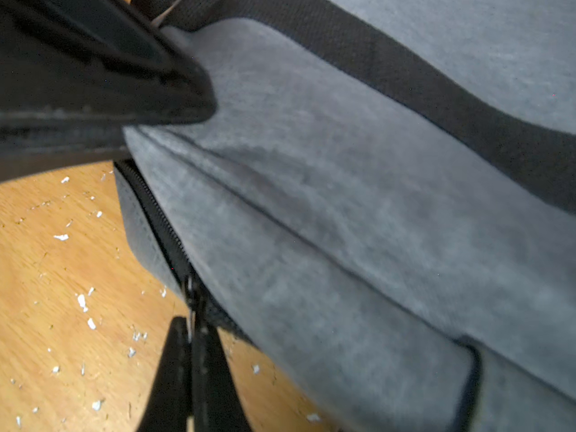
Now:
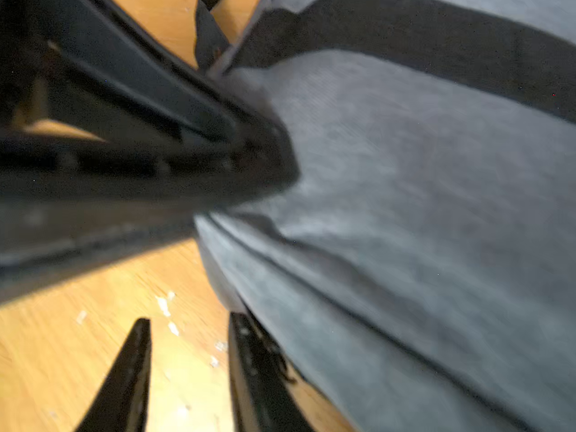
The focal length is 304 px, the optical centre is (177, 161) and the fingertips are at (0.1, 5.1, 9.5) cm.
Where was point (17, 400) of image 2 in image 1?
out of view
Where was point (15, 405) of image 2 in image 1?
out of view
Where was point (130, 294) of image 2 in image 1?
[46, 293]
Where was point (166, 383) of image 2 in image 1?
[80, 378]
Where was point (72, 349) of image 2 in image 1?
out of view
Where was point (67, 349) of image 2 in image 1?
out of view
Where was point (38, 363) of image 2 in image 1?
out of view
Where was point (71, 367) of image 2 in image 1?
out of view
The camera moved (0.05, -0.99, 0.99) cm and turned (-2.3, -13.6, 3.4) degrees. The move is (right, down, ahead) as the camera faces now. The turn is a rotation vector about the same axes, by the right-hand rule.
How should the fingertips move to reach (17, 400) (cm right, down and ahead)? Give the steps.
Match in image 1: out of view, so can't triangulate
Depth by eye ≈ 22.4 cm
Right of the camera ≈ -11.9 cm
Down from the camera ≈ 16.5 cm
From the fingertips = (right, down, depth) - fingertips = (-11.9, 16.5, 22.4) - (0.1, 5.1, 9.5) = (-12.0, 11.4, 12.9) cm
Between the fingers? no
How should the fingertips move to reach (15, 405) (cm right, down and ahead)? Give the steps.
Match in image 1: out of view, so can't triangulate
Depth by eye ≈ 22.3 cm
Right of the camera ≈ -12.0 cm
Down from the camera ≈ 16.7 cm
From the fingertips = (right, down, depth) - fingertips = (-12.0, 16.7, 22.3) - (0.1, 5.1, 9.5) = (-12.1, 11.6, 12.8) cm
Between the fingers? no
